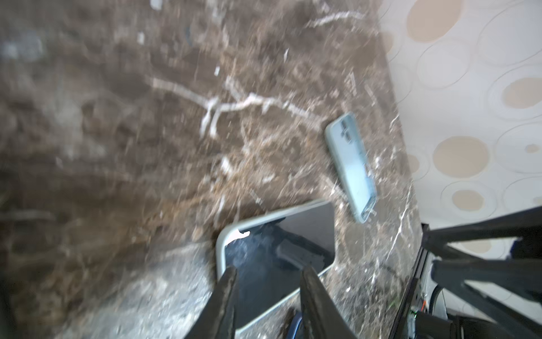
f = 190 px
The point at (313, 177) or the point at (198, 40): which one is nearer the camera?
the point at (198, 40)

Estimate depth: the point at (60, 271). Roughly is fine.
9 cm

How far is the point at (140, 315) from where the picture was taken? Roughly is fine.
11 cm

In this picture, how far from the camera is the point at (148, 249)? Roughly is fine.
12 cm

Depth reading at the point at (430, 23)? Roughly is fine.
46 cm

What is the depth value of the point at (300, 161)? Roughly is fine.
22 cm

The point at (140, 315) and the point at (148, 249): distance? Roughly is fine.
3 cm

